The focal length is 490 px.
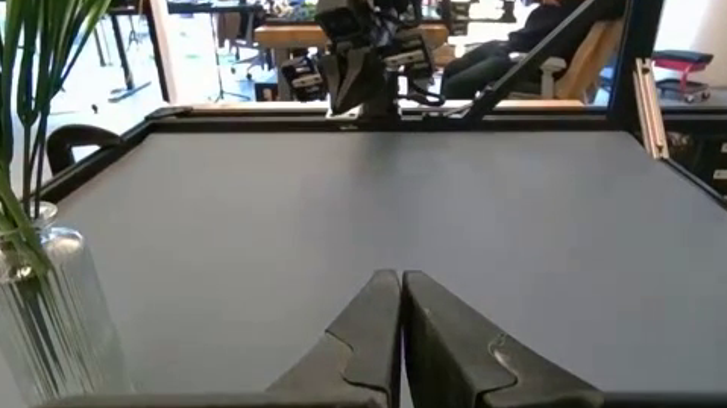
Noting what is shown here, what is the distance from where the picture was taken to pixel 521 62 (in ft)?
2.36

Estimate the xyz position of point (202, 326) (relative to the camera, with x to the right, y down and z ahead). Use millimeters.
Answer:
(-118, 91, 358)

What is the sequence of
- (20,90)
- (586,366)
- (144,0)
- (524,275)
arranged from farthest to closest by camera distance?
1. (144,0)
2. (524,275)
3. (586,366)
4. (20,90)

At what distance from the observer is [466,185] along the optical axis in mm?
572

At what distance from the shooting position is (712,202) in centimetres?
52.4

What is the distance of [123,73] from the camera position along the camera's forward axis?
4280 mm

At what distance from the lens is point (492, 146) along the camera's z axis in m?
0.69

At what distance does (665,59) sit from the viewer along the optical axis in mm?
4253

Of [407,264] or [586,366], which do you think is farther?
[407,264]

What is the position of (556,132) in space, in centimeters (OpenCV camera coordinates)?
(28.6, -10.6, 73.4)

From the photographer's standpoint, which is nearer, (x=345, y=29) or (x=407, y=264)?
(x=407, y=264)

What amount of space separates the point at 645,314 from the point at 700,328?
34 mm

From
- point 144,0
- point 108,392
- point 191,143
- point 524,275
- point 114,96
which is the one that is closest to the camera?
point 108,392

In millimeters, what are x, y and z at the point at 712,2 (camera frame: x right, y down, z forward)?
(2860, -1654, 4059)

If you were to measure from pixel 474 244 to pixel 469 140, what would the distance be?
0.960 feet

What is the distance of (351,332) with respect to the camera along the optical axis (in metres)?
0.07

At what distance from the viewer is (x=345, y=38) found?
575 millimetres

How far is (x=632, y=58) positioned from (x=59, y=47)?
2.375 feet

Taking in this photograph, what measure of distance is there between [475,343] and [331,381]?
0.02m

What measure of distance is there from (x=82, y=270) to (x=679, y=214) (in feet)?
1.74

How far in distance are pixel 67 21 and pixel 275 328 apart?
9.11 inches

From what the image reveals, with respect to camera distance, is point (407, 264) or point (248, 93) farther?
point (248, 93)

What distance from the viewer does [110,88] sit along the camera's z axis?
4.25m
